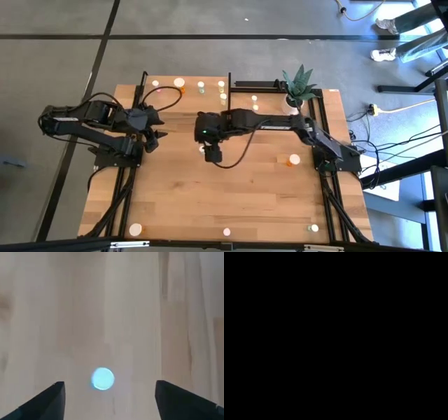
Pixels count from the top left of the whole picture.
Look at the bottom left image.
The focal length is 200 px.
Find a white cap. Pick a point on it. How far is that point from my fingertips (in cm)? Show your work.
Where the fingertips would meet: pixel (113, 390), depth ≈ 10.9 cm
White cap: pixel (103, 379), depth ≈ 23.9 cm
Ahead = object depth - fingertip depth = 23.9 - 10.9 = 13.0 cm
Right of the fingertips ≈ 0.1 cm
Down from the fingertips ≈ 0.9 cm
Distance = √(ahead² + right² + down²) = √(13.0² + 0.1² + 0.9²) = 13.0 cm
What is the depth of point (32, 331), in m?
0.304
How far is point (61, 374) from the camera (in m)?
0.296
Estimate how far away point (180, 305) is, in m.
0.332
